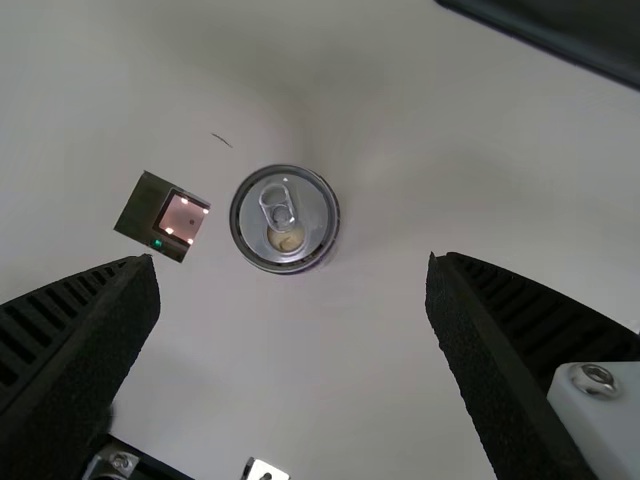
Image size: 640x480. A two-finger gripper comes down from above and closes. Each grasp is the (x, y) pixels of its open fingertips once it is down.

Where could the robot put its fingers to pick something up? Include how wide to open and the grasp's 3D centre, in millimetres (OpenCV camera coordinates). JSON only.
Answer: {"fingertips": [[237, 258], [332, 181]], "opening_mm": 89, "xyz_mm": [-26, -15, 288]}

